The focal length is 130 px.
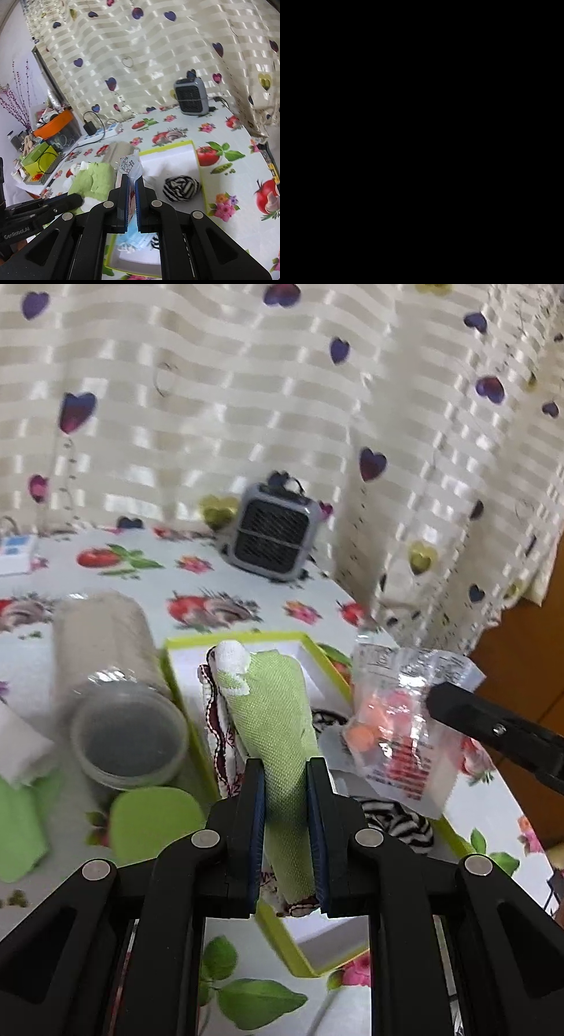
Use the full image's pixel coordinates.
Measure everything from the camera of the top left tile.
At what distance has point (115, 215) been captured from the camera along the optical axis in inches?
2.87

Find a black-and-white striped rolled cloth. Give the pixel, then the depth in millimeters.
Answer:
(180, 189), 212 millimeters

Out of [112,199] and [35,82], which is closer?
[112,199]

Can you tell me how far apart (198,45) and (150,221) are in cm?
59.5

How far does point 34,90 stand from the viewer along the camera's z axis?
69.0cm

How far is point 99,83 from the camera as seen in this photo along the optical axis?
57.7 cm

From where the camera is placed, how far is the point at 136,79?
1.767 feet

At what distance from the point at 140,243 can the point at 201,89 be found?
0.432 m

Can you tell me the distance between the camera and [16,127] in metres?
0.827

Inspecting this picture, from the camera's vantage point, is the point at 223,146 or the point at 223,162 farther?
the point at 223,146

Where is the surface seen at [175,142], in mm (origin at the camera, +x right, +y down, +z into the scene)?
(105, 5, 375)

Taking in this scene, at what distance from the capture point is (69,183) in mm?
350

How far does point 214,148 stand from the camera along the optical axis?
0.290m

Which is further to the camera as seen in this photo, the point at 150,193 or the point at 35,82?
the point at 35,82

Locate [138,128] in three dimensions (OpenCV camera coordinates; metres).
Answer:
(-0.008, -0.049, 0.557)

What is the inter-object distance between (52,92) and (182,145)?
0.816 meters

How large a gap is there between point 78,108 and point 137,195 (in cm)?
71.3

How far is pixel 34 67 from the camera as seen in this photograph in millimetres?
579
